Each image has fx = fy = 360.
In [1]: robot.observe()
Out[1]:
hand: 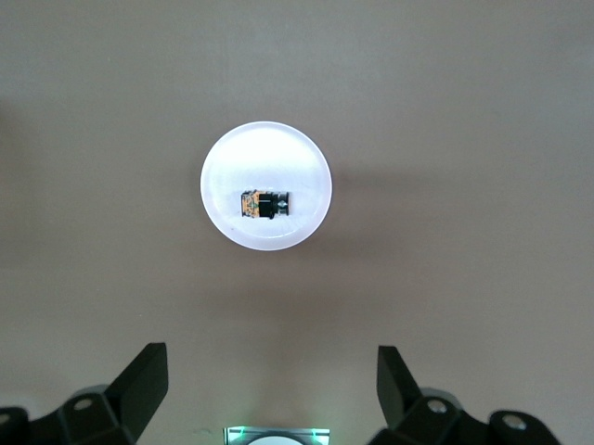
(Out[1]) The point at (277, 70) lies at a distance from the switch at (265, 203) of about 18.1 cm.
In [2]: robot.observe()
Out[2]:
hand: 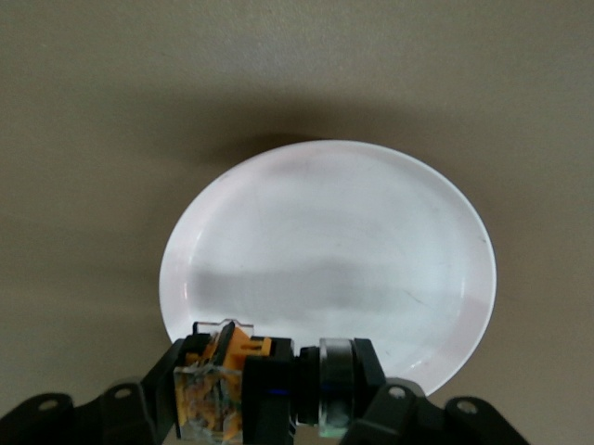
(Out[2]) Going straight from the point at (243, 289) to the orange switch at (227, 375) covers 9.5 cm.
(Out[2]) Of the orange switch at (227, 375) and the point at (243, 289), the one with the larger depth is the point at (243, 289).
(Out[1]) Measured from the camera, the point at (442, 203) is 52.8 cm away.
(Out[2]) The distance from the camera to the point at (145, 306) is 22.1 cm.
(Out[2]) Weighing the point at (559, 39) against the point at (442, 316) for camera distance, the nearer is the point at (559, 39).
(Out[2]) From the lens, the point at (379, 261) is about 20.9 cm away.
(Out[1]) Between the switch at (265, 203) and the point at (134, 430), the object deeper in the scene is the switch at (265, 203).
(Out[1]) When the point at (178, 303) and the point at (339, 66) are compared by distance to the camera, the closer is the point at (339, 66).
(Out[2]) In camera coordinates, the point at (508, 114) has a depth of 18.1 cm.
